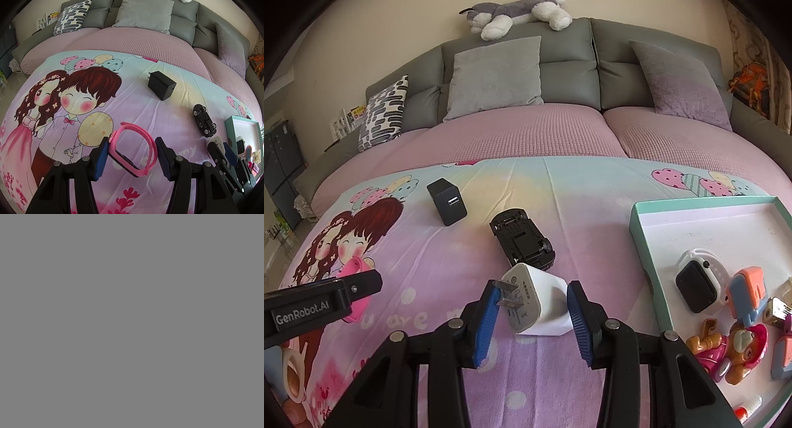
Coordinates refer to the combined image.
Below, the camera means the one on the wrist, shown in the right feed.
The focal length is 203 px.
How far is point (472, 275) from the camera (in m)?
0.171
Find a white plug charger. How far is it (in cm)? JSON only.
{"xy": [536, 304], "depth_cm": 10.1}
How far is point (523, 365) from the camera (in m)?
0.115
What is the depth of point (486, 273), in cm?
17.2
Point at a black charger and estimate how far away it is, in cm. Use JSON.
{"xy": [447, 206], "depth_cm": 21.1}
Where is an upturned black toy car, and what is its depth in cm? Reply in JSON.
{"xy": [523, 242], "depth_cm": 16.0}
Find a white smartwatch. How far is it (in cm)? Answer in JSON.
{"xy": [697, 285], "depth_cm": 10.5}
